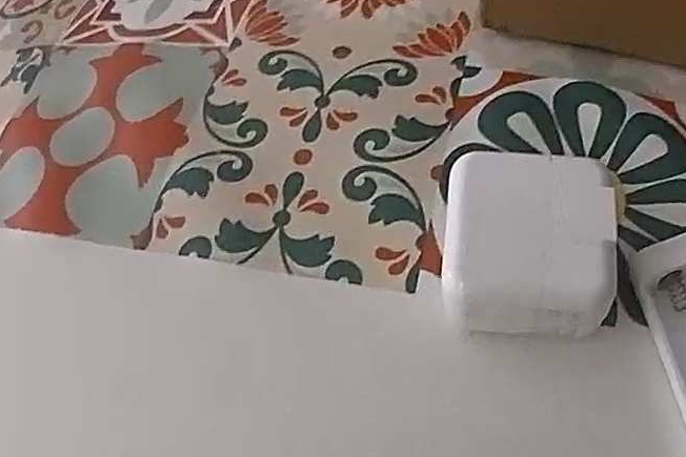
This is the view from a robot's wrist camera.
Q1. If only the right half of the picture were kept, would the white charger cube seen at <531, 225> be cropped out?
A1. no

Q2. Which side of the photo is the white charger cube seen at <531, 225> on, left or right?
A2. right

